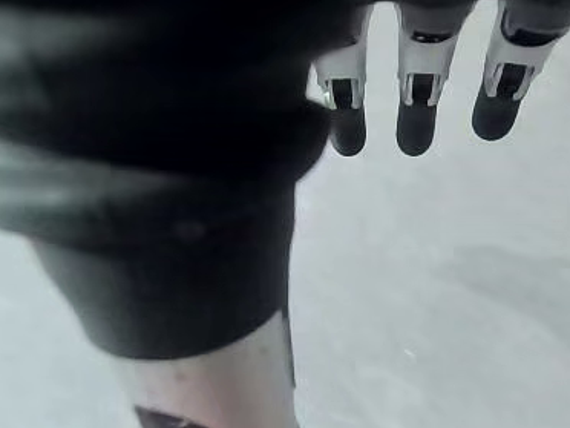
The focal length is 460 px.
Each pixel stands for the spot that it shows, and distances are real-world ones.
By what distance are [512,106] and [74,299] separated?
147 millimetres

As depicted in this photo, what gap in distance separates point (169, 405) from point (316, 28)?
0.180ft

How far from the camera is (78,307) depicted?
2.45 inches

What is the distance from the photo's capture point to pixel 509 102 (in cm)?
15.1

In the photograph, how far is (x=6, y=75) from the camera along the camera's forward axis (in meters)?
0.047

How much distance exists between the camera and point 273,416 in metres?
0.078

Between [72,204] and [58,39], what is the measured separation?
0.052 ft

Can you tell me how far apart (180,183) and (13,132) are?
1.7 centimetres

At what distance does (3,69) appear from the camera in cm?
4.7

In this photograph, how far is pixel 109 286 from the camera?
0.188 ft

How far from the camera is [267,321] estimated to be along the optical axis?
70 mm

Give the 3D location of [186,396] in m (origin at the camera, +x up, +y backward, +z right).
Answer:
(-0.027, -0.068, -0.014)

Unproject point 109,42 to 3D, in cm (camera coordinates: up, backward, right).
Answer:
(1.5, -4.5, -1.5)

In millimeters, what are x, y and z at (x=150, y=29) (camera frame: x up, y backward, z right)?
(16, -45, -12)

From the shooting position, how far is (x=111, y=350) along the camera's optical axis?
65 millimetres

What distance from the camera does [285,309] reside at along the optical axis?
0.083m
